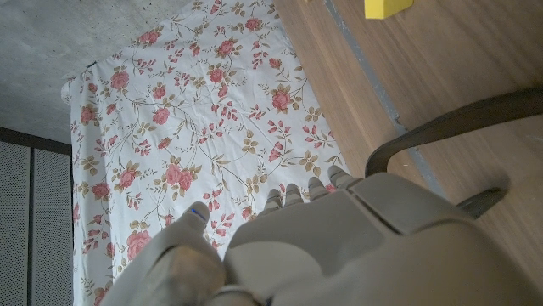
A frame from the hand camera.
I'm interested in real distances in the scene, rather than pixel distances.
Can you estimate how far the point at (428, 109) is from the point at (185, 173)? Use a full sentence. The straight-line distance between the point at (185, 173) and the point at (428, 109) is 563 mm.
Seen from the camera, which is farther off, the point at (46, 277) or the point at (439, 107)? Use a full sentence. Of the point at (46, 277) and the point at (439, 107), the one farther from the camera is the point at (46, 277).
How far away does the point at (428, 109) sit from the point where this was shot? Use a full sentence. From the viewpoint of this photo, the point at (428, 109) is 176 mm away.
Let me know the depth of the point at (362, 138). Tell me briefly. The point at (362, 138) is at a depth of 337 mm.
